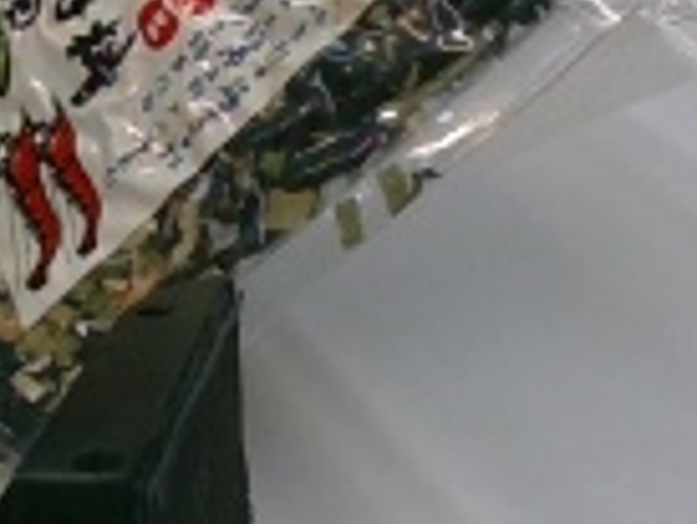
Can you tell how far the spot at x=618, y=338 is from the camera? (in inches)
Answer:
12.5 in
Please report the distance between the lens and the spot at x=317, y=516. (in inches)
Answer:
10.8 in
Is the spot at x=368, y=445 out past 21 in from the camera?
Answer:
no
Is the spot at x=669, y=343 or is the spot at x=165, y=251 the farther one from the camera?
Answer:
the spot at x=669, y=343
